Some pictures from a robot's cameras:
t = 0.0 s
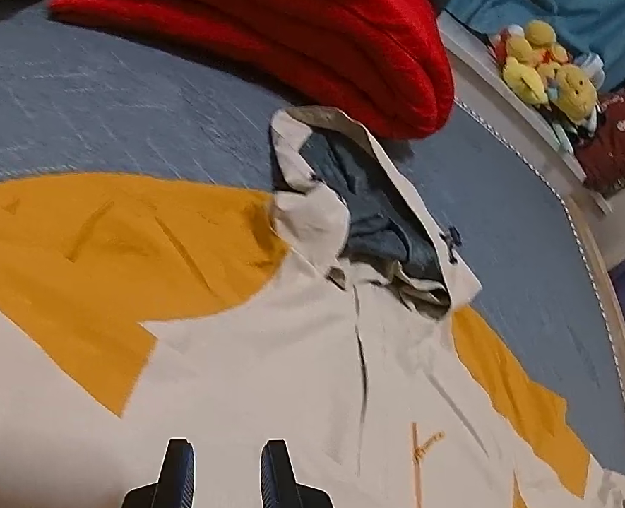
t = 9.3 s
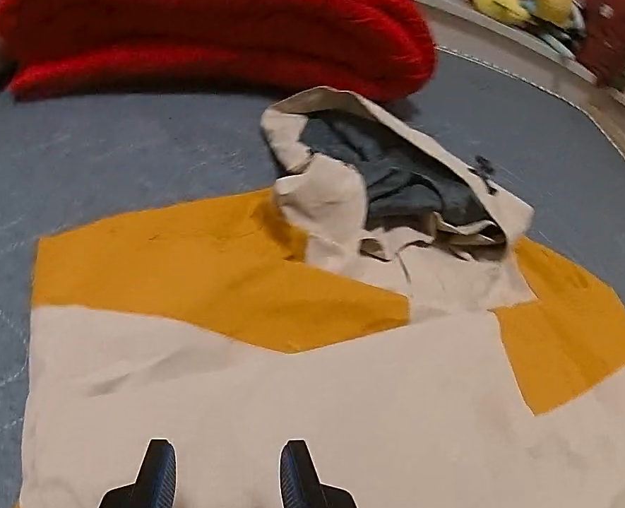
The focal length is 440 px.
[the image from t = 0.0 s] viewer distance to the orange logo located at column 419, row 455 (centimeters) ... 35.4
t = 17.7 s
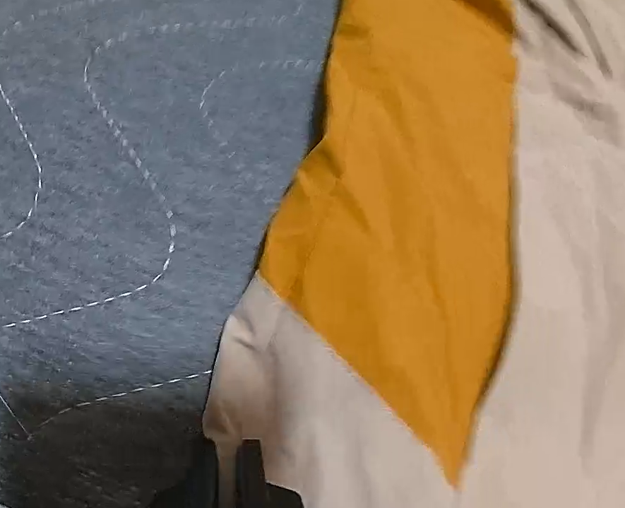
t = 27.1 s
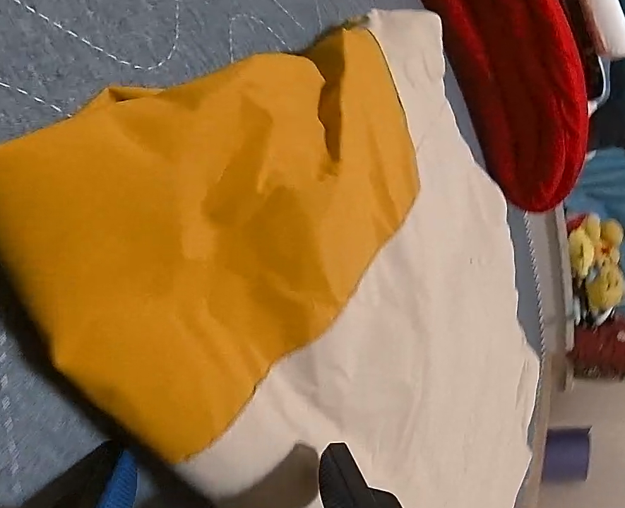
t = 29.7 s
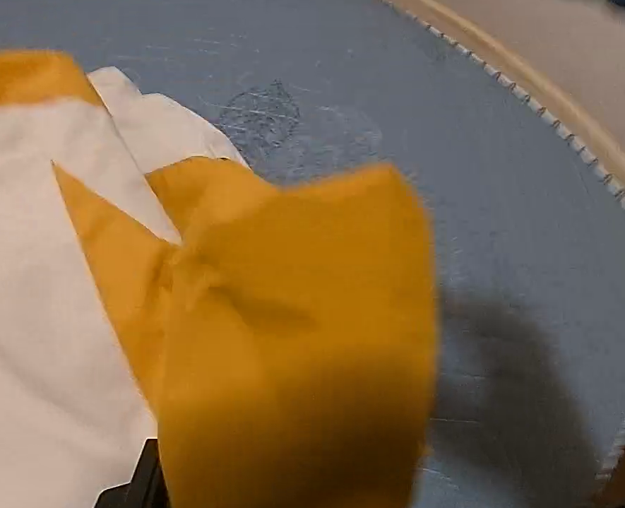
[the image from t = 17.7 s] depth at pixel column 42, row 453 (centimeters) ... 9.6
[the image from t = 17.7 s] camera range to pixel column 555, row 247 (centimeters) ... 19.2
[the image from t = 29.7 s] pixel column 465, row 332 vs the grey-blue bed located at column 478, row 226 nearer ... pixel column 465, row 332
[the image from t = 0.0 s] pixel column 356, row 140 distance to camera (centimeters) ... 53.8
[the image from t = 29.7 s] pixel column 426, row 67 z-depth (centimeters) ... 61.4
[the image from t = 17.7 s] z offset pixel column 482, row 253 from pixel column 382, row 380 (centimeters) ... 3.2
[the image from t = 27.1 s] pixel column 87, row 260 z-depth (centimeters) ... 8.3
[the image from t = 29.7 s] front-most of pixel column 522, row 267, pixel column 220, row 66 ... pixel column 522, row 267
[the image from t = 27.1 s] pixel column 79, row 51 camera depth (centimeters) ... 11.2
